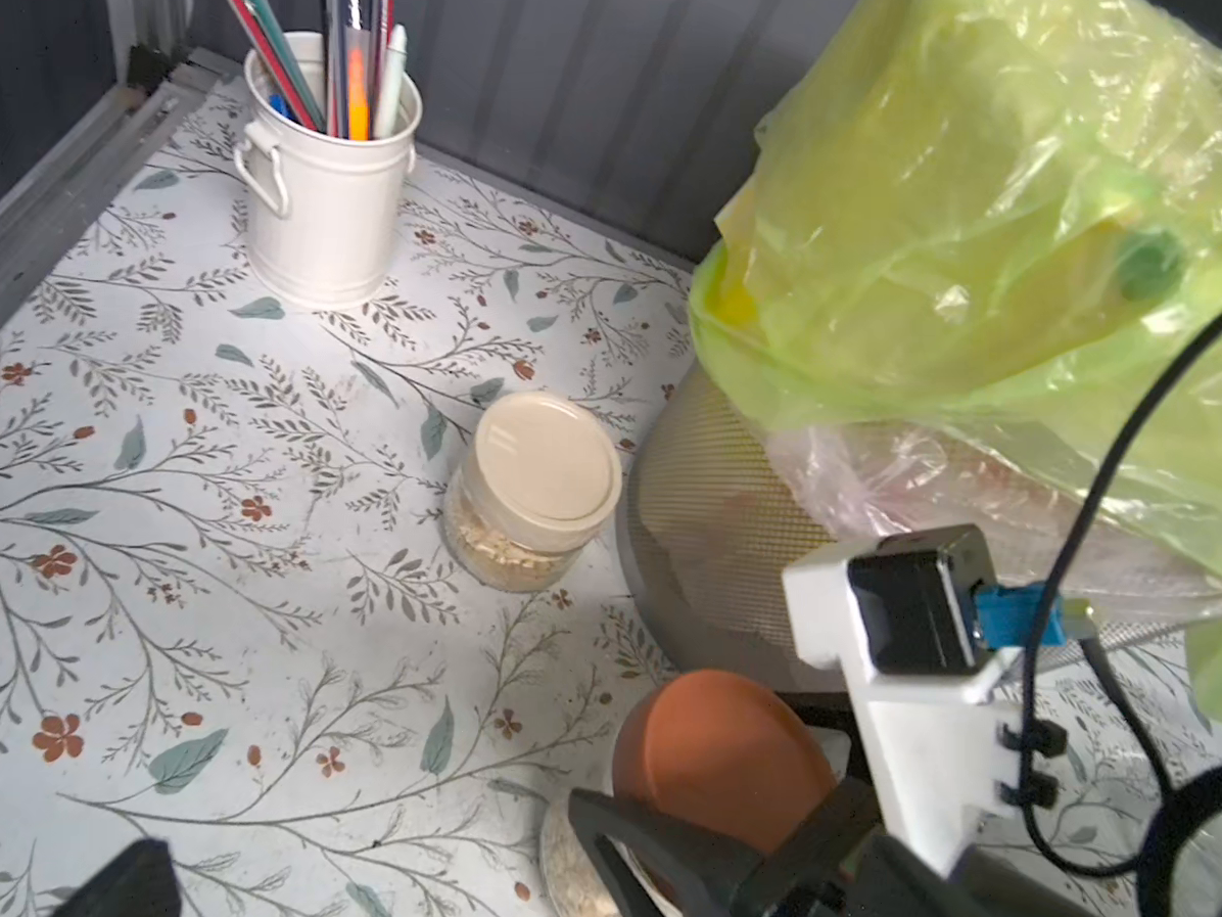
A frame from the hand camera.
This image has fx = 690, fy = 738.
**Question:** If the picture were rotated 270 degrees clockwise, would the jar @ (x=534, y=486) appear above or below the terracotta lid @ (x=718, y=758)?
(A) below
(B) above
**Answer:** A

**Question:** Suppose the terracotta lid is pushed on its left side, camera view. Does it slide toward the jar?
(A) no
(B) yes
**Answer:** A

